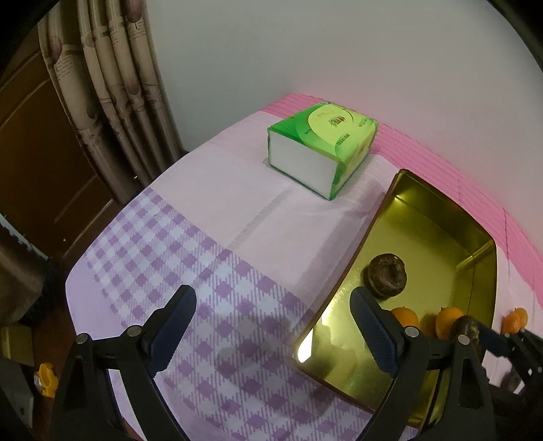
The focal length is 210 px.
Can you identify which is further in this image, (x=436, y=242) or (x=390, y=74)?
(x=390, y=74)

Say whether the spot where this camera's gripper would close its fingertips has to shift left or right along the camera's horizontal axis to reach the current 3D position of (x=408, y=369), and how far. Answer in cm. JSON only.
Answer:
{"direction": "right", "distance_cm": 4.6}

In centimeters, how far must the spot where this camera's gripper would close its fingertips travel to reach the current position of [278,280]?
6.6

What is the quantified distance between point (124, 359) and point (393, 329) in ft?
0.338

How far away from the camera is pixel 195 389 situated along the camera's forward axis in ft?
0.455

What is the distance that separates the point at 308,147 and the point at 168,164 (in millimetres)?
1063

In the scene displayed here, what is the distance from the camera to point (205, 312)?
17.8 cm

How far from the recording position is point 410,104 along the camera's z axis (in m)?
0.297

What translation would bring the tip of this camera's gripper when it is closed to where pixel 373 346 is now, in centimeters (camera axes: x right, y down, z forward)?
(4.6, 1.7, -5.6)

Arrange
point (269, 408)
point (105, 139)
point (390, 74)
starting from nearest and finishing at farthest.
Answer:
point (269, 408) → point (390, 74) → point (105, 139)

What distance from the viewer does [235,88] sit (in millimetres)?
538

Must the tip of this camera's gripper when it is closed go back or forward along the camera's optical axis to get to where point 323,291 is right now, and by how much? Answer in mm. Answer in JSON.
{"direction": "forward", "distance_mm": 59}

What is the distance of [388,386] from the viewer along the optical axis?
135mm

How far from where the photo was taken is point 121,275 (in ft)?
0.648

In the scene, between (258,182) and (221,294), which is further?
(258,182)

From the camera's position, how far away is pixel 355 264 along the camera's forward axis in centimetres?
20.6

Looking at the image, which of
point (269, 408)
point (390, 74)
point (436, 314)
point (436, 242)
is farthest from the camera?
point (390, 74)

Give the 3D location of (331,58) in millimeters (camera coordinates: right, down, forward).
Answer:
(128, -365, 323)

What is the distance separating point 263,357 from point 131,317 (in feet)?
0.474

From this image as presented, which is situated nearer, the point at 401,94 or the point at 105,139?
the point at 401,94

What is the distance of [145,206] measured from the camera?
249 mm

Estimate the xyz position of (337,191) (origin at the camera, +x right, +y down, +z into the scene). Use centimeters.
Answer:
(8.2, -4.8, 24.8)

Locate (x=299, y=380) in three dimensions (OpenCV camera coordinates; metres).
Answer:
(0.025, 0.132, 0.147)

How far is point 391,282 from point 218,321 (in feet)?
0.546

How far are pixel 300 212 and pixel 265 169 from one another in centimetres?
8.6

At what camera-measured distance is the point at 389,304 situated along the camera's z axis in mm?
181

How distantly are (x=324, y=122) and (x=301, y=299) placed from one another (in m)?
0.210
